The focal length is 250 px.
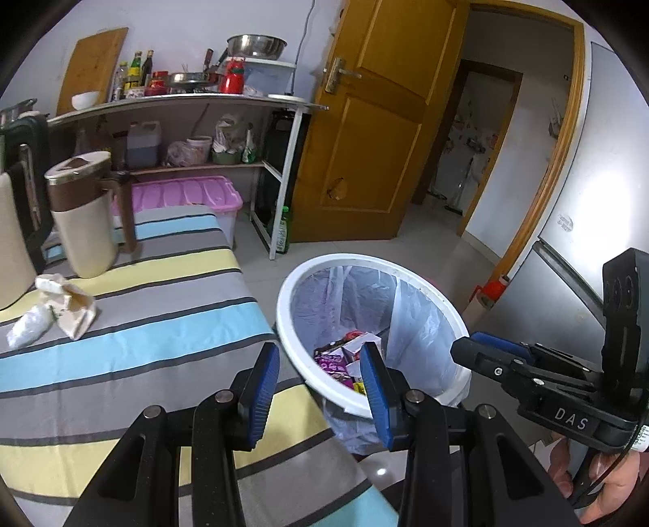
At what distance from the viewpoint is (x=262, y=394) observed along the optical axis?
0.272 ft

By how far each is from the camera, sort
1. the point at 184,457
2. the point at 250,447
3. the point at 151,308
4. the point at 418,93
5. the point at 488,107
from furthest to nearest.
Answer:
the point at 488,107 > the point at 418,93 > the point at 151,308 > the point at 184,457 > the point at 250,447

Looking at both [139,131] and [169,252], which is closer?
[169,252]

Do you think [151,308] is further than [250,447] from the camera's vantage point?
Yes

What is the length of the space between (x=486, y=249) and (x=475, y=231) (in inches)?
8.60

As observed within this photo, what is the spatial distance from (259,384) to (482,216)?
8.710 ft

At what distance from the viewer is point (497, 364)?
11.6 centimetres

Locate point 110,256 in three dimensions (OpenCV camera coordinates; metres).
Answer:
(-0.261, -0.034, 0.226)

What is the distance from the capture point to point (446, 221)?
260.8cm

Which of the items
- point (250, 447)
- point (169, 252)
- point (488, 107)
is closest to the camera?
point (250, 447)

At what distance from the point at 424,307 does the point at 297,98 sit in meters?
0.834

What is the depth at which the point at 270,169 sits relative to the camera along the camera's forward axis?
1035 mm

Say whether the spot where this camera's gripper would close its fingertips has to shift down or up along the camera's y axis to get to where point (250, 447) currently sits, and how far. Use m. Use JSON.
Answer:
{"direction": "down", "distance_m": 0.017}

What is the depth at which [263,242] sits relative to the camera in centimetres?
126.6

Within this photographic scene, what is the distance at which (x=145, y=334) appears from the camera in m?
0.184

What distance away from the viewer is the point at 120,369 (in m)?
0.150

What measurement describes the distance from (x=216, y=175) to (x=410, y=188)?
1.166 metres

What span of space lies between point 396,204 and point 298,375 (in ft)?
4.934

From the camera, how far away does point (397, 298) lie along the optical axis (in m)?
0.374

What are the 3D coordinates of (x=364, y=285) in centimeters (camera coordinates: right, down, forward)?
(6.8, 0.4, 38.8)

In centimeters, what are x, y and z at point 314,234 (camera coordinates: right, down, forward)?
(-4.1, -26.9, 135.9)

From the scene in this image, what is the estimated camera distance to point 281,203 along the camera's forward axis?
1.002m

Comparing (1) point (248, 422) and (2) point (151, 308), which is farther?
(2) point (151, 308)

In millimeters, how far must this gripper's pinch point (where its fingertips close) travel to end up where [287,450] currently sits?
90

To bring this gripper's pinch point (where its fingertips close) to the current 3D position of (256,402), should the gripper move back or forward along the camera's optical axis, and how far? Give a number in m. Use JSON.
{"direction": "back", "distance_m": 0.055}

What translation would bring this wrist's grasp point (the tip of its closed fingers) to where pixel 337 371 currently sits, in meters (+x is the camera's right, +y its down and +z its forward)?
(0.019, 0.072, 0.157)
